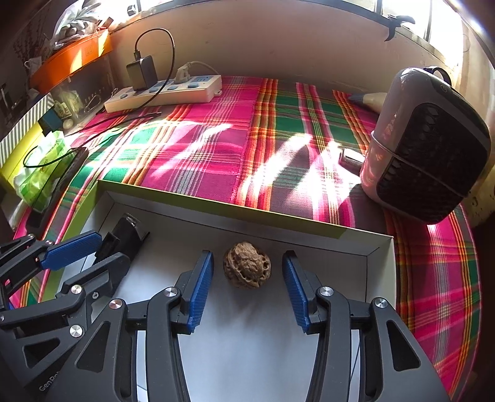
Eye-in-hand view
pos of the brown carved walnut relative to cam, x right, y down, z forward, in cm (0.1, 3.2, 10.1)
